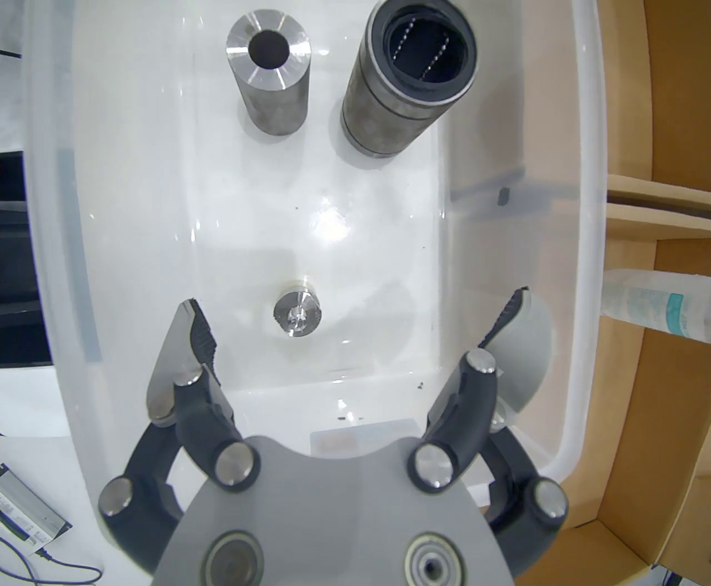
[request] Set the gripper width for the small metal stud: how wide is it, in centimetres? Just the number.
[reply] 2.4
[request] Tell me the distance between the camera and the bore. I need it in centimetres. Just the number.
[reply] 11.9
